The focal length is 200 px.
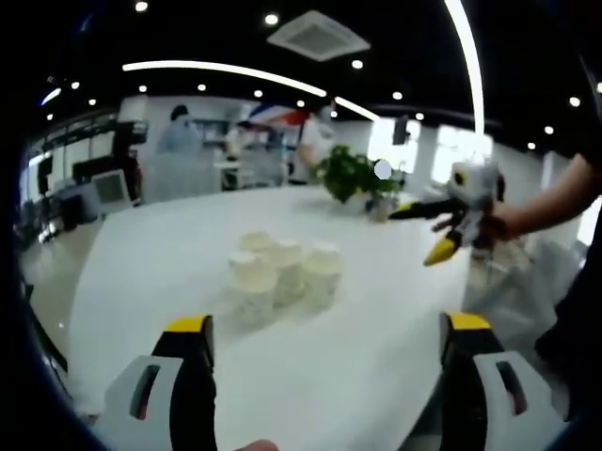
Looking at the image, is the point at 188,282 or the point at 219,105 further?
the point at 219,105

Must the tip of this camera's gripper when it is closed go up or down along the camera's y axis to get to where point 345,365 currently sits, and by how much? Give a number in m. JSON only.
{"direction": "down", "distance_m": 0.137}

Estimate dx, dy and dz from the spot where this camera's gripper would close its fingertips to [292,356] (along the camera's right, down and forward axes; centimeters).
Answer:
(-3.9, 12.5, 11.3)

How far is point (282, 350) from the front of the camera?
0.801 feet

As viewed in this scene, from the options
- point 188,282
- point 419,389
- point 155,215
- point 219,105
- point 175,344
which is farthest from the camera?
point 219,105

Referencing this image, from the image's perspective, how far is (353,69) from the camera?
304.3cm

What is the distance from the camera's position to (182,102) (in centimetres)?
305.6

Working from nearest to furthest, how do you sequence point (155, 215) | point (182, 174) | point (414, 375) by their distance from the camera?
point (414, 375)
point (155, 215)
point (182, 174)

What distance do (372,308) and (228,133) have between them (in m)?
4.825

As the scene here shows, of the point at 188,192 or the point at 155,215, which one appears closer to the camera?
the point at 155,215

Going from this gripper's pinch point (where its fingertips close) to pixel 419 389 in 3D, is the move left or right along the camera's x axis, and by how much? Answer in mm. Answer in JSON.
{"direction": "right", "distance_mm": 138}

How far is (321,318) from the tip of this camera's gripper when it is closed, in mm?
217

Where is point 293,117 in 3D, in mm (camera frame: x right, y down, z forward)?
(-819, -3337, 5218)

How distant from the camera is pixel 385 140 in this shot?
4.982 meters

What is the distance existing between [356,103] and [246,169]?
375.8cm

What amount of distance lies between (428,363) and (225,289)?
1.254 feet

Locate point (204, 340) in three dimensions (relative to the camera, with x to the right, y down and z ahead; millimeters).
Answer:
(-58, 54, 76)

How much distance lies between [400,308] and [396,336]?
0.078m

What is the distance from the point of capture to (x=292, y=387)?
0.191 metres

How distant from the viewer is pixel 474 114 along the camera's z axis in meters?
2.939

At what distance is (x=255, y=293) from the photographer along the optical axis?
245mm

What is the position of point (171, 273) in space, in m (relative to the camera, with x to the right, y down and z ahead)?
(-0.332, 0.095, 0.344)

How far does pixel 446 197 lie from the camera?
0.948 ft

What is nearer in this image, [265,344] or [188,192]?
[265,344]

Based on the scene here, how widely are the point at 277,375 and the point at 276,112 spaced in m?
5.934

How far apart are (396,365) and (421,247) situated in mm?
508

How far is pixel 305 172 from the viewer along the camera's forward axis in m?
1.586
